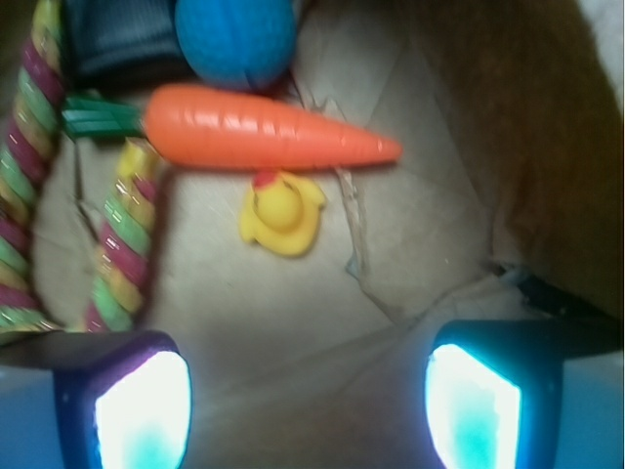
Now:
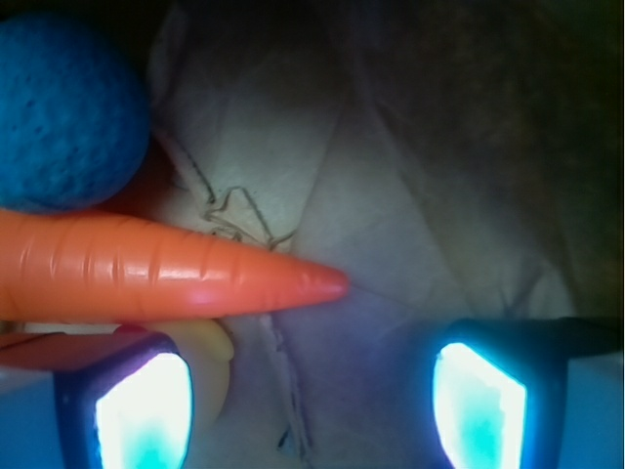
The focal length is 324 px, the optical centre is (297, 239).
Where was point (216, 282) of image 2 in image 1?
[328, 141]
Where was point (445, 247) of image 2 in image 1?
[460, 146]
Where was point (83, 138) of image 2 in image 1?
[278, 42]
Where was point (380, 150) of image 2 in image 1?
[422, 81]
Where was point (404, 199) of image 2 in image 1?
[436, 114]
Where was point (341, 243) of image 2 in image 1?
[394, 138]
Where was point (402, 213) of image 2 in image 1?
[434, 122]
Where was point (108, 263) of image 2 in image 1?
[268, 123]
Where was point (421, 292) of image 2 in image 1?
[443, 174]
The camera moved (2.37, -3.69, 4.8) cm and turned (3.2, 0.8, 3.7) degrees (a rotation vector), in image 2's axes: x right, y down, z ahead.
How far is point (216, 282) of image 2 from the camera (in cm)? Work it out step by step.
Same point in image 1: (328, 141)
Lens distortion: small
Without the rotation = (328, 141) rotated by (-3.2, -0.8, -3.7) degrees = (317, 159)
Disparity in y = 159 - 282 = -123 px
Pixels from centre = 159 - 239 = -80 px
Depth = (focal length * move down - pixels from centre * move ahead) / disparity = (324 * (-3.69) - (-80) * 4.8) / (-123) = (-1195.56 - (-384)) / (-123) = -811.56 / (-123) = 6.6 cm
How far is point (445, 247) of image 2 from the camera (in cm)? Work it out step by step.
Same point in image 1: (460, 146)
Lens distortion: small
Without the rotation = (460, 146) rotated by (-3.2, -0.8, -3.7) degrees = (446, 156)
Disparity in y = 156 - 247 = -91 px
Pixels from centre = 156 - 239 = -83 px
Depth = (focal length * move down - pixels from centre * move ahead) / disparity = (324 * (-3.69) - (-83) * 4.8) / (-91) = (-1195.56 - (-398.4)) / (-91) = -797.16 / (-91) = 8.8 cm
